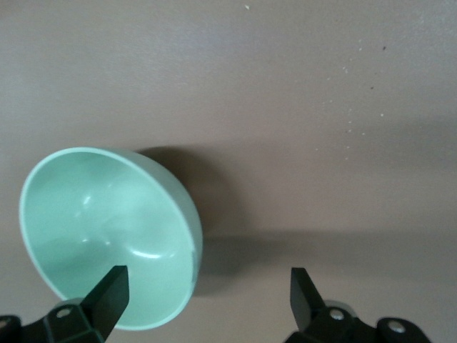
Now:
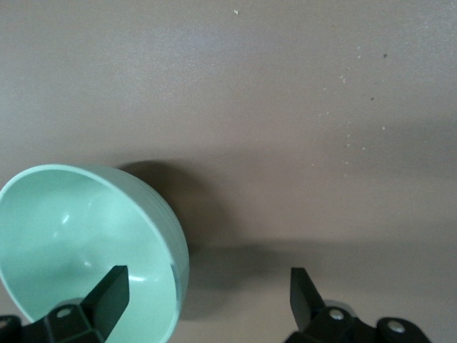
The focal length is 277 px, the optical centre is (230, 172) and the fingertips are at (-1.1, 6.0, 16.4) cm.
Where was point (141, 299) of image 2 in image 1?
[157, 274]
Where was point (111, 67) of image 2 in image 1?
[128, 58]
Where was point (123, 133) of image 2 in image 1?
[142, 120]
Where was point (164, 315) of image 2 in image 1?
[178, 289]
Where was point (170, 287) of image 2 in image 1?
[183, 264]
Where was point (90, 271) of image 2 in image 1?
[110, 249]
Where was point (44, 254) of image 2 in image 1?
[68, 233]
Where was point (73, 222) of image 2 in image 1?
[94, 203]
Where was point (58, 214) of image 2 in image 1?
[81, 195]
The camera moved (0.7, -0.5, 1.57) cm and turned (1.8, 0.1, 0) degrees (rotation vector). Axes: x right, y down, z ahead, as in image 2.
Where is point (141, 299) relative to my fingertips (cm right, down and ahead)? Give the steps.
In image 1: (157, 274)
Lens distortion: small
Corrected for the turn = (157, 274) rotated by (-1.8, -0.1, 0) degrees = (156, 284)
Parallax in x = 156 - 141 = 15 px
Pixels from centre = 156 - 230 = -74 px
Depth = (focal length * move right - pixels from centre * move ahead) / parallax = (277 * 0.7 - (-74) * 1.57) / 15 = (193.9 - (-116.18)) / 15 = 310.08 / 15 = 20.7 cm
Right of the camera = (x - centre x) * depth / focal length = (141 - 230) * 20.7 / 277 = -6.7 cm
Down from the camera = (y - centre y) * depth / focal length = (299 - 172) * 20.7 / 277 = 9.5 cm
From the fingertips = (right, down, depth) - fingertips = (-6.7, 9.5, 20.7) - (-1.1, 6.0, 16.4) = (-5.6, 3.5, 4.3) cm
Between the fingers? no
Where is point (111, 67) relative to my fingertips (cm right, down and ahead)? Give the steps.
In image 1: (128, 58)
Lens distortion: small
Corrected for the turn = (128, 58) rotated by (-1.8, -0.1, 0) degrees = (129, 68)
Parallax in x = 129 - 111 = 18 px
Pixels from centre = 129 - 230 = -101 px
Depth = (focal length * move right - pixels from centre * move ahead) / parallax = (277 * 0.7 - (-101) * 1.57) / 18 = (193.9 - (-158.57)) / 18 = 352.47 / 18 = 19.6 cm
Right of the camera = (x - centre x) * depth / focal length = (111 - 230) * 19.6 / 277 = -8.4 cm
Down from the camera = (y - centre y) * depth / focal length = (67 - 172) * 19.6 / 277 = -7.4 cm
From the fingertips = (right, down, depth) - fingertips = (-8.4, -7.4, 19.6) - (-1.1, 6.0, 16.4) = (-7.3, -13.4, 3.2) cm
Between the fingers? no
